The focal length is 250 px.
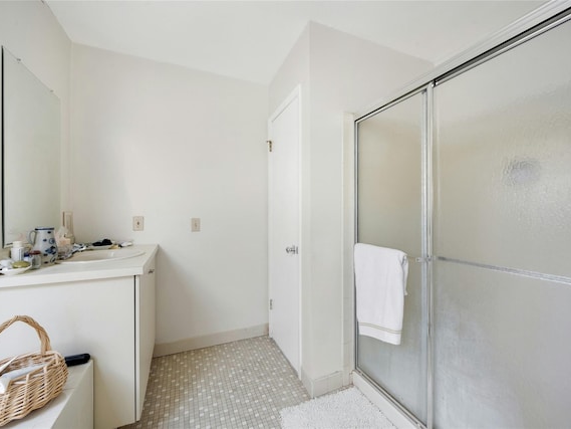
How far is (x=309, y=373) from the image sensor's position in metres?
1.63

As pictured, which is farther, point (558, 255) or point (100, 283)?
point (100, 283)

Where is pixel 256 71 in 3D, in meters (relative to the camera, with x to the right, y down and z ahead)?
(-0.24, -1.23, 2.18)

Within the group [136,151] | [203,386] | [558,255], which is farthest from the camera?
[136,151]

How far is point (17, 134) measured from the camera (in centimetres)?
135

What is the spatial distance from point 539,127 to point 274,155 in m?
1.73

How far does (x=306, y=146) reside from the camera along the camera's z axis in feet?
5.39

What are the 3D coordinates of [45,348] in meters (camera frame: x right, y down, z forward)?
(-0.94, 0.52, 1.04)

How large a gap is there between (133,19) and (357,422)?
2773 millimetres

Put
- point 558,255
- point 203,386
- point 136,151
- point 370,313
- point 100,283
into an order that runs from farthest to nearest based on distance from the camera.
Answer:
point 136,151 → point 203,386 → point 370,313 → point 100,283 → point 558,255

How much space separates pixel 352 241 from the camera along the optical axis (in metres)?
1.69

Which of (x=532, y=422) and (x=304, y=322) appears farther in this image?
(x=304, y=322)

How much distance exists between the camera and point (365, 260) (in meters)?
1.51

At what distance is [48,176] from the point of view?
1619 millimetres

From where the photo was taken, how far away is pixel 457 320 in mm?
1114

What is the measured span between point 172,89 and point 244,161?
0.80m

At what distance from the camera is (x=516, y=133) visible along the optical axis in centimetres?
90

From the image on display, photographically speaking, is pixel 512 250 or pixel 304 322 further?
pixel 304 322

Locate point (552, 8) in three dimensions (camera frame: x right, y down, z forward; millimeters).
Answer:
(856, -658, 757)

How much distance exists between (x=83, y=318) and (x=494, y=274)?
180 centimetres

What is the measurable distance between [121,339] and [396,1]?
7.70 feet

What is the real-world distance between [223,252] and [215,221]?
287 mm

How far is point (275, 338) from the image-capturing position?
2.25m
